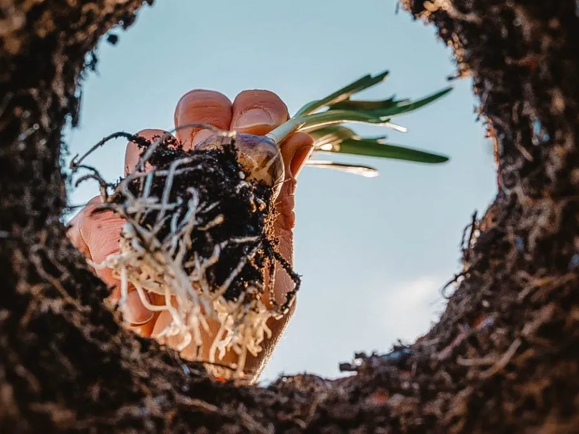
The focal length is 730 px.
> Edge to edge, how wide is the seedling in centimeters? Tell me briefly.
Approximately 7.8 cm.
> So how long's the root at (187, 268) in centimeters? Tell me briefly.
Somewhere around 8.5 cm.
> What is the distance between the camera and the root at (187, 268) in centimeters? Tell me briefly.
23.6 cm, roughly.
